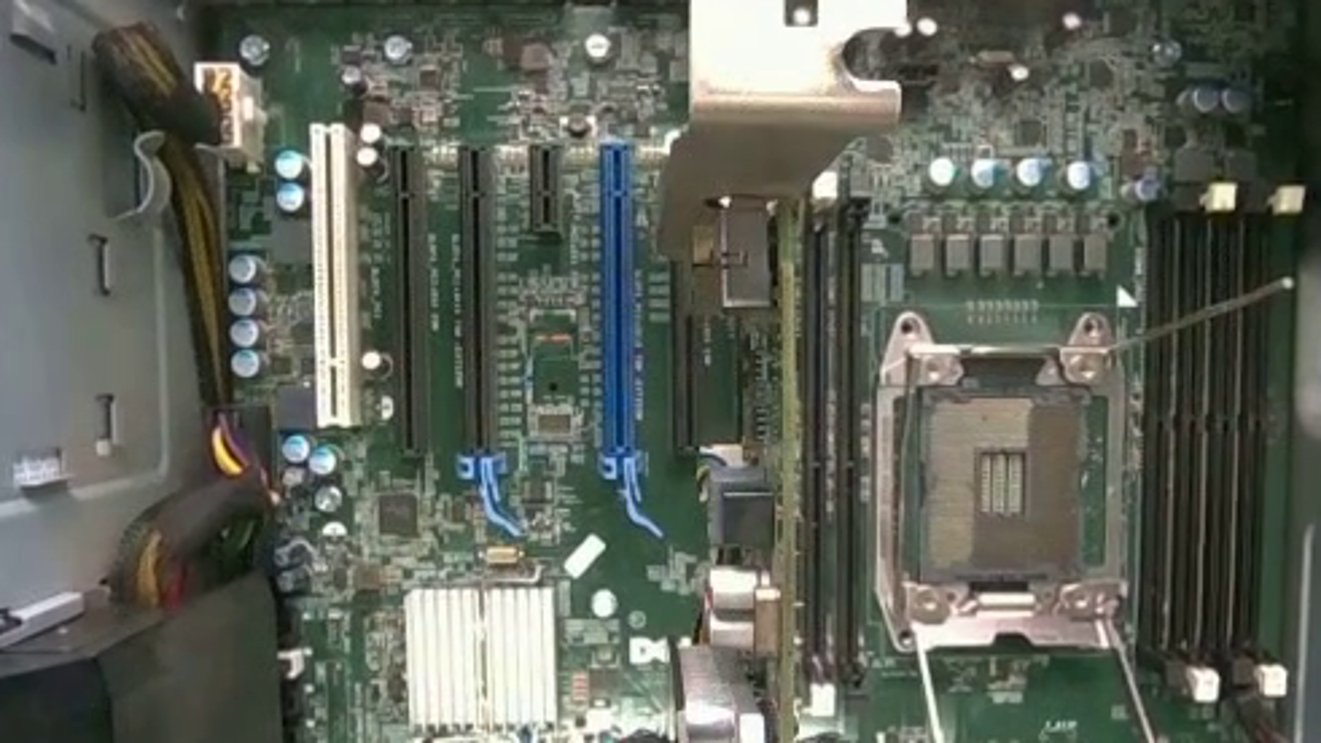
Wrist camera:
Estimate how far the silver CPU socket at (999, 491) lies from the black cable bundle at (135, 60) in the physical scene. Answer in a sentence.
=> The distance of the black cable bundle at (135, 60) from the silver CPU socket at (999, 491) is about 10.2 inches.
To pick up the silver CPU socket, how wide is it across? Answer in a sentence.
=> The silver CPU socket measures 3.0 inches across.
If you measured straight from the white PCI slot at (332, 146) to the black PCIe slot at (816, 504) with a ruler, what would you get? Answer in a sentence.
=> Taking depth into account, the white PCI slot at (332, 146) and the black PCIe slot at (816, 504) are 6.8 inches apart.
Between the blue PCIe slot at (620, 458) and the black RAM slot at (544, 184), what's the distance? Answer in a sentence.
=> The actual distance between the blue PCIe slot at (620, 458) and the black RAM slot at (544, 184) is close to 3.2 inches.
